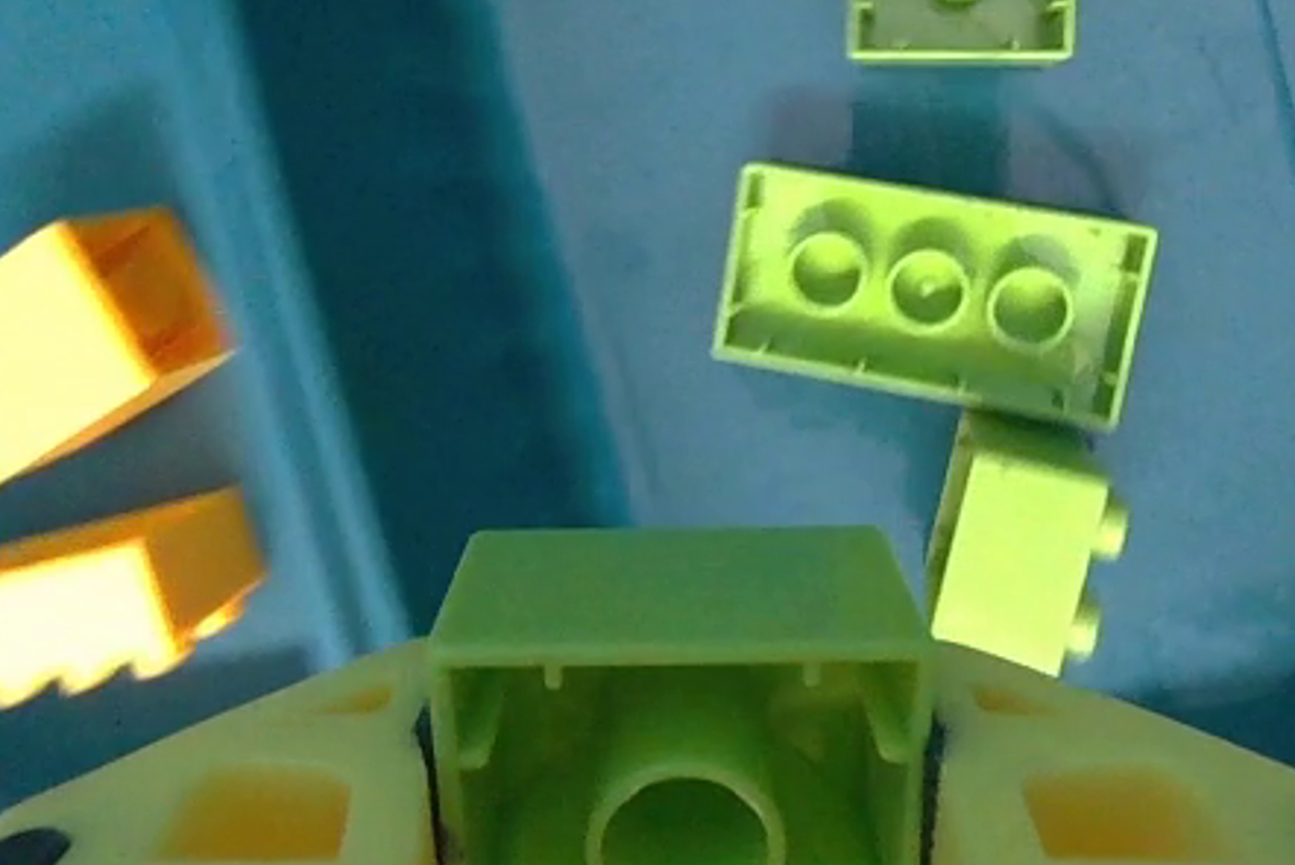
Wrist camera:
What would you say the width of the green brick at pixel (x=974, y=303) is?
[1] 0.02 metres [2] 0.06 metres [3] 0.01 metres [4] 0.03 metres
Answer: 4
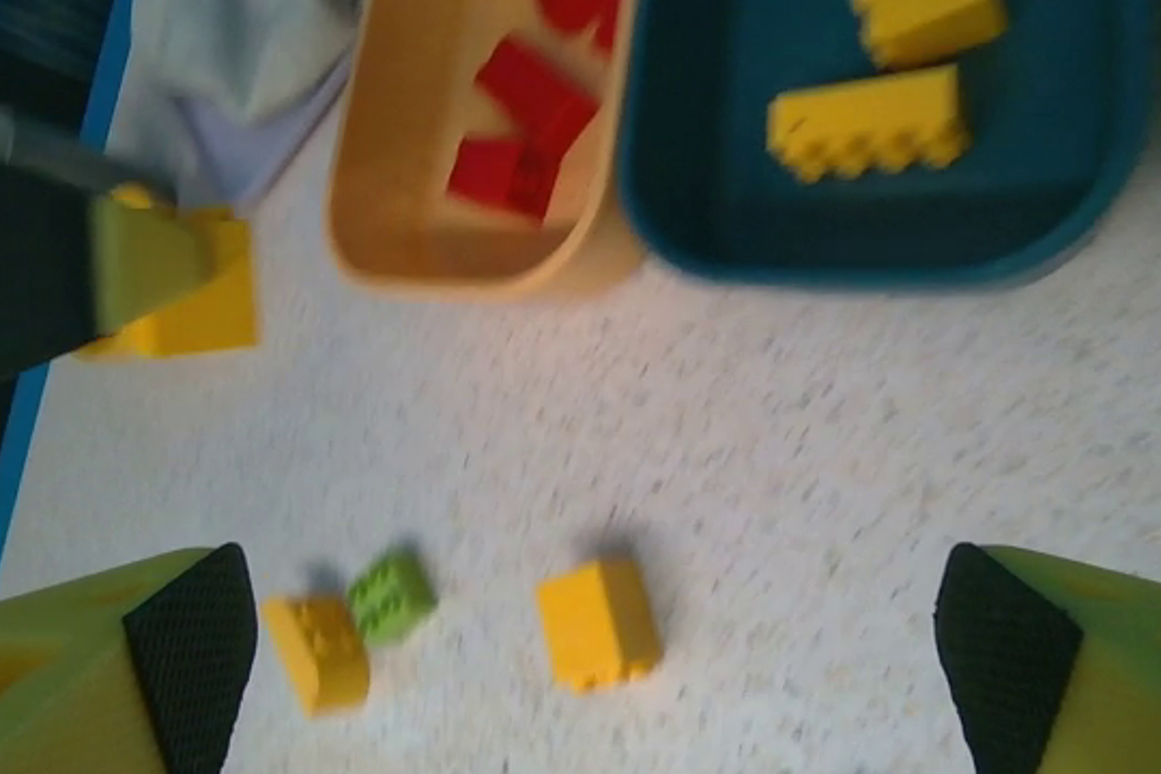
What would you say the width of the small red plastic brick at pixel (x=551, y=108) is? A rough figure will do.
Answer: 0.03 metres.
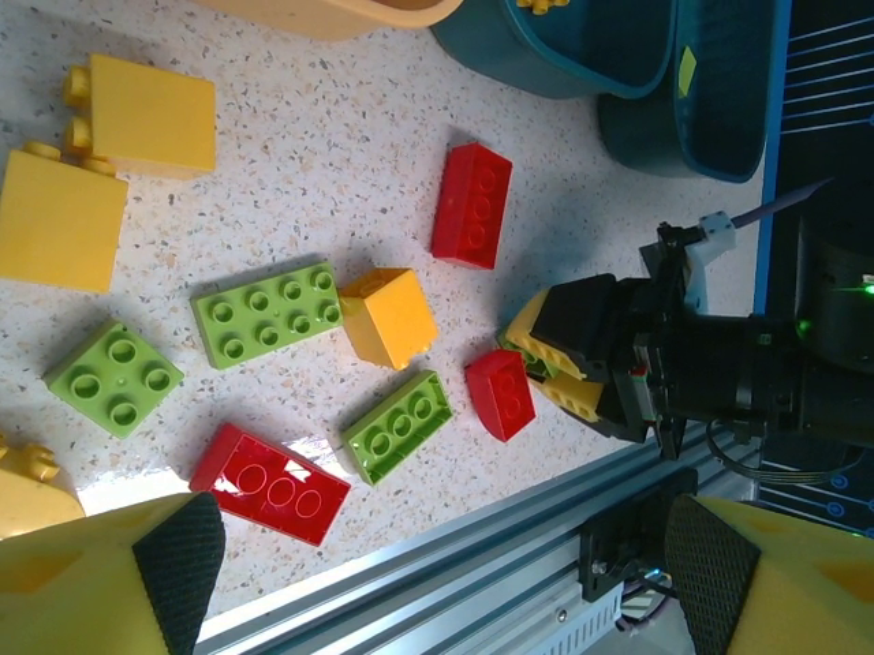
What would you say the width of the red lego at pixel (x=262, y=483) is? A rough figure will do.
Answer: 0.03 metres.
